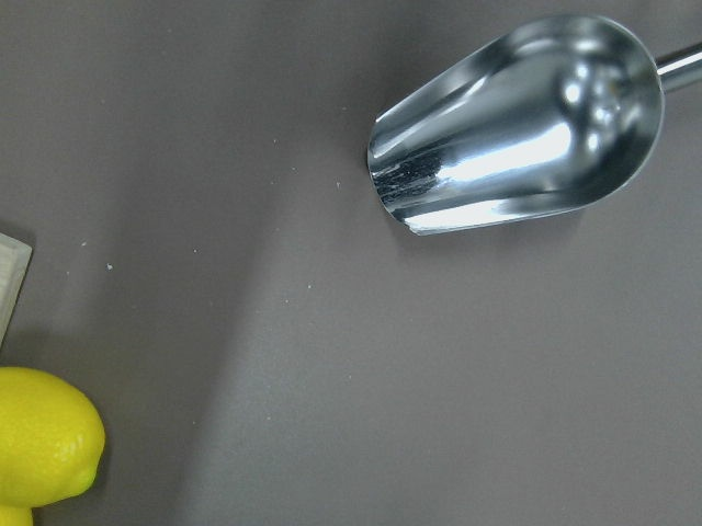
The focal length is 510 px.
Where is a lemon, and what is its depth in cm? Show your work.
Position in the image: (52, 432)
Edges: (52, 376), (52, 502)
Apparent span = 502 − 376 = 126 px
Actual span ≈ 6.6 cm
Depth = focal length × actual span / apparent span = 510 × 6.6 / 126 = 26.7 cm
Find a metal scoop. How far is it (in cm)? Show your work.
Position in the image: (542, 123)
Edges: (498, 40), (584, 205)
Apparent span = √((584 − 498)² + (205 − 40)²) = 186 px
Actual span ≈ 9.6 cm
Depth = focal length × actual span / apparent span = 510 × 9.6 / 186 = 26.3 cm
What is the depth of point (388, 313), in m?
0.308
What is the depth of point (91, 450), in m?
0.277
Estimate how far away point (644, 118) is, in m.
0.258
